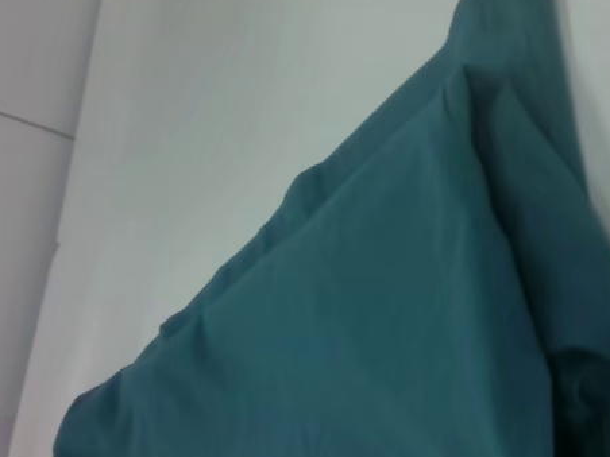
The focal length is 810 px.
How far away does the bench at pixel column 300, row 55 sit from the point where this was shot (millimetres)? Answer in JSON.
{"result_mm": 513}
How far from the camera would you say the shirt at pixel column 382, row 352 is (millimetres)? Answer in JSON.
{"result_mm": 316}
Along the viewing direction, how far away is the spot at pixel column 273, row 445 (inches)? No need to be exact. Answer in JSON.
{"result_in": 15}
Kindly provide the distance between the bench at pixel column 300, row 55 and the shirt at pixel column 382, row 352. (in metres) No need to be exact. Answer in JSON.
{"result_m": 0.25}
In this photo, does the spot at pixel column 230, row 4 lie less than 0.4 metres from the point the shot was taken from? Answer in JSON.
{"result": false}
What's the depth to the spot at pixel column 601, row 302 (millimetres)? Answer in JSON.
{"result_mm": 230}
